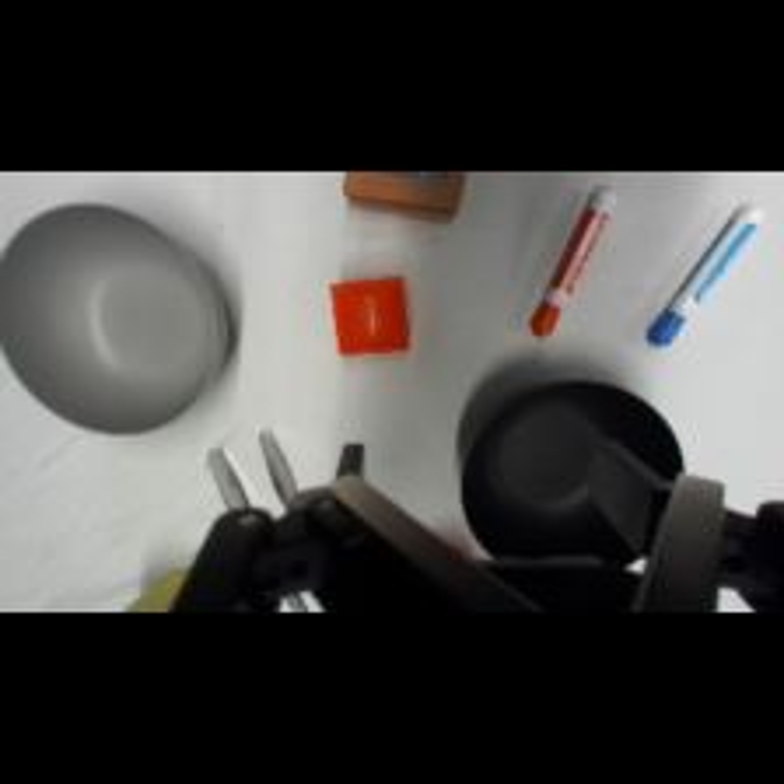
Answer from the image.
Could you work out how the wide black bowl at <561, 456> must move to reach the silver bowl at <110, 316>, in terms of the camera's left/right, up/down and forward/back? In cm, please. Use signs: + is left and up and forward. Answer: [41, 13, -2]
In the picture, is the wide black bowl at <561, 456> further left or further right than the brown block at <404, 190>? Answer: right
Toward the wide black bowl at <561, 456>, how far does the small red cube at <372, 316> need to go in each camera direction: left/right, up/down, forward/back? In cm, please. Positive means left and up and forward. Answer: [-17, -12, 7]
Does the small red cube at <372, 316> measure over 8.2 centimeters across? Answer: No
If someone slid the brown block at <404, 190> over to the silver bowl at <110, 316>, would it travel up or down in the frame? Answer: down
